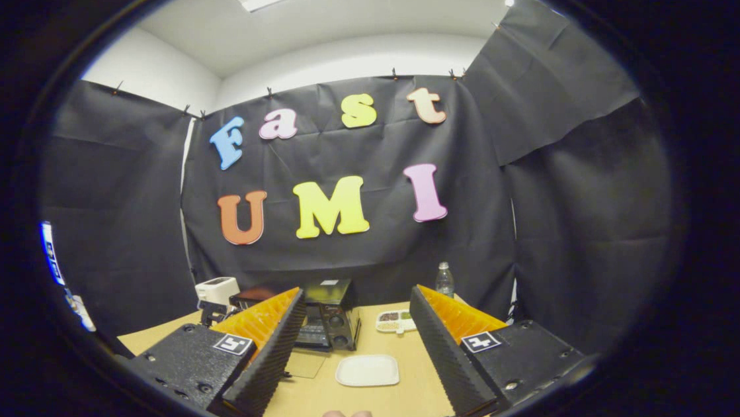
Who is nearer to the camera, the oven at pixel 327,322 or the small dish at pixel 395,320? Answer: oven
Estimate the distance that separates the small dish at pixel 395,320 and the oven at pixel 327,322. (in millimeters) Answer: 263
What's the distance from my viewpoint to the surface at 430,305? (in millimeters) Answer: 118
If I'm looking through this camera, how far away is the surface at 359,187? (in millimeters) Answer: 1008
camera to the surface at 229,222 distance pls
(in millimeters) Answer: 965
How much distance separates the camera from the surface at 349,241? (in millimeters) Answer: 958
